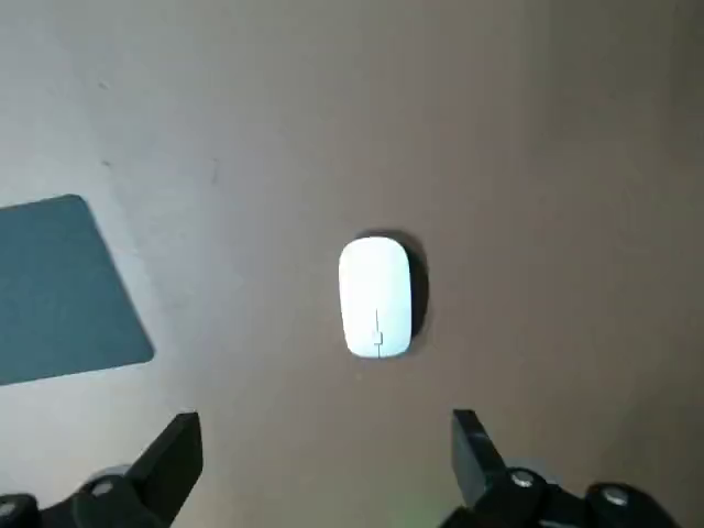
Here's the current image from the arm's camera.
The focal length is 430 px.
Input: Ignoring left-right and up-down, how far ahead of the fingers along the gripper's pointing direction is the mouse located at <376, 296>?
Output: Still 207 mm.
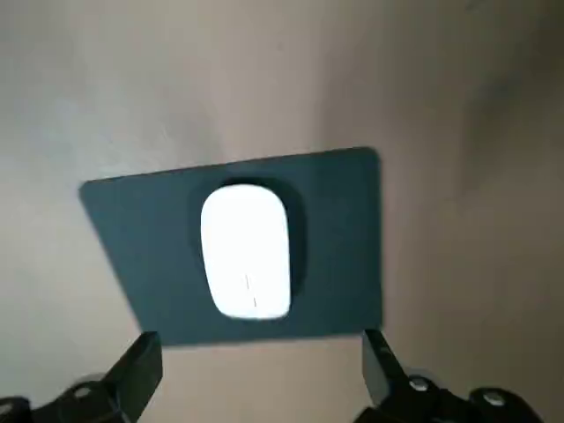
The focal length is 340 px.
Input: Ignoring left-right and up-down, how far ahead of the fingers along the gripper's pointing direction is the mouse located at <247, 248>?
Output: Still 86 mm.
